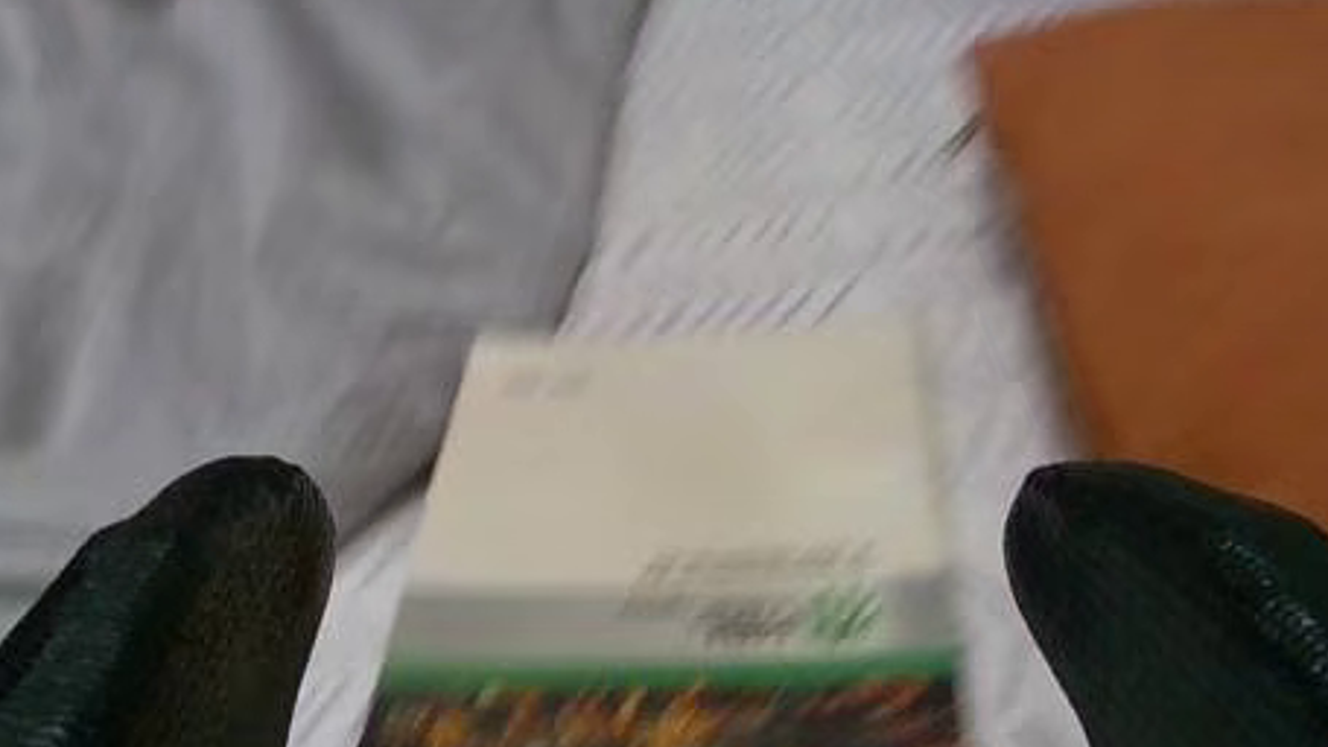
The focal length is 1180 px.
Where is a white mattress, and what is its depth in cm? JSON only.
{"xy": [792, 188], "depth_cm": 62.6}
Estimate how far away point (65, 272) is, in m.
0.67
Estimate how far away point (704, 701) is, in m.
0.40
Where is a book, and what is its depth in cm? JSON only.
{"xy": [664, 742], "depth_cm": 39.1}
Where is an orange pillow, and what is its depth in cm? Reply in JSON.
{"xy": [1279, 188], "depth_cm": 36.9}
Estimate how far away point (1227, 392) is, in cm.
32.4
